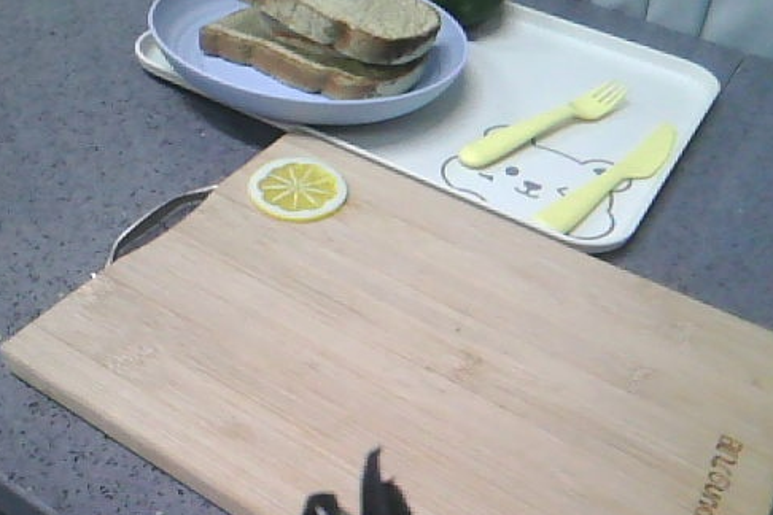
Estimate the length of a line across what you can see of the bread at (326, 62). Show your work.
Real size ≈ 15.3 cm
Opposite edges: (202, 27), (410, 86)
Size in pixels = sqrt((410 - 202)^2 + (86 - 27)^2) = 216 px
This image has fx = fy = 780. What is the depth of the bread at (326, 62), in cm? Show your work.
Depth = focal length * real size / size in pixels = 780 * 15.3 / 216 = 55.2 cm
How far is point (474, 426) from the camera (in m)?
0.355
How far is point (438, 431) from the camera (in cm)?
35.2
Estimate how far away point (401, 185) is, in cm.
47.5
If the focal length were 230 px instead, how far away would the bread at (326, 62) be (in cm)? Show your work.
Depth = focal length * real size / size in pixels = 230 * 15.3 / 216 = 16.3 cm
